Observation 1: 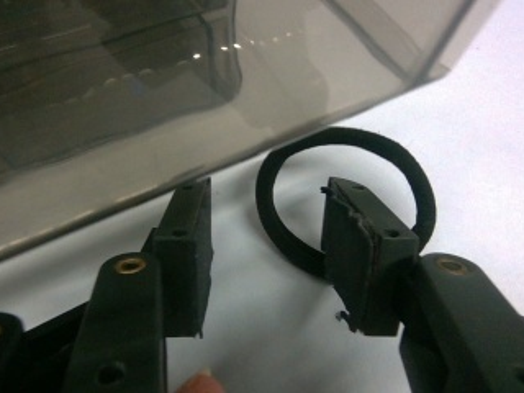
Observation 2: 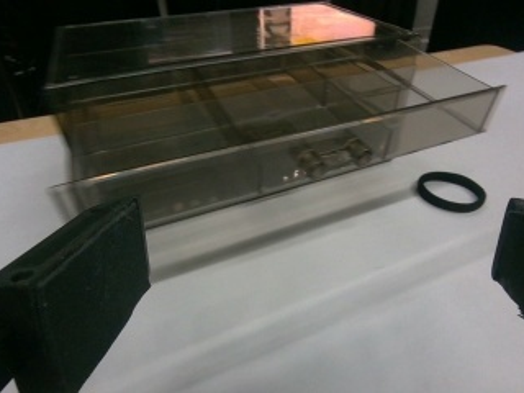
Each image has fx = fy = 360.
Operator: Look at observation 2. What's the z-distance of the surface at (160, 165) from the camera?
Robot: 5.6 inches
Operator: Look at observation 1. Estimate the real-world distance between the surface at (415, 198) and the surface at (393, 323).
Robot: 2.4 inches
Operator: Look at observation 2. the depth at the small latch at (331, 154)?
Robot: 6.5 inches
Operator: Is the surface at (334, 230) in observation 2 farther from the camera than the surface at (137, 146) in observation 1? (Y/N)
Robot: Y
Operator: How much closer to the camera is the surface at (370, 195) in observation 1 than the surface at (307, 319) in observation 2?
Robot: 4.2 inches
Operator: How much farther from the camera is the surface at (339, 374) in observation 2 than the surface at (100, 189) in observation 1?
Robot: 2.1 inches
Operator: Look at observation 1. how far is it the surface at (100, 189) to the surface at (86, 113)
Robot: 1.2 inches
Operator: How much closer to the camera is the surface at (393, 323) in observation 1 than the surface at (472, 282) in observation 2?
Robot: 5.3 inches
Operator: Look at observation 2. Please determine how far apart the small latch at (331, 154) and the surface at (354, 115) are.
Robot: 4.0 inches
